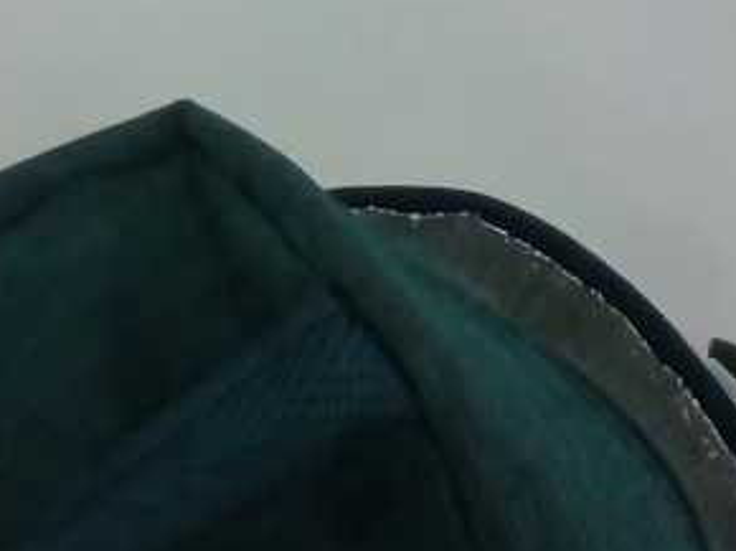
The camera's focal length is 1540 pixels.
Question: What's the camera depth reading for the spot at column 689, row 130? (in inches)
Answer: Estimated at 28 in.

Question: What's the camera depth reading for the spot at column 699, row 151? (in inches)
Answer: Estimated at 28 in.

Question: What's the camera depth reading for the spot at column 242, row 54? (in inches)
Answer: Estimated at 22 in.

